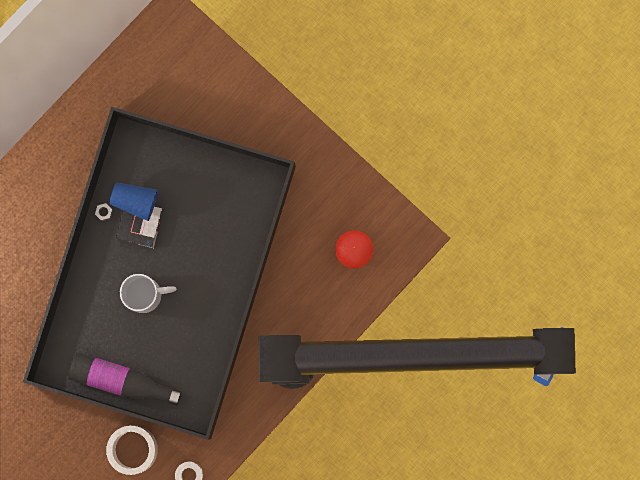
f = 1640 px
Along the viewing direction, how far away is the cup at x=134, y=199? Use centimeters. Just the number. 337
Please tell me the depth of the mug at x=142, y=293 as seen from the camera. Use centimeters. Just the number. 344
Depth reading at the box at x=139, y=228? Use centimeters. Just the number. 343
Say the depth of the point at x=177, y=401. Use centimeters. Just the number. 338
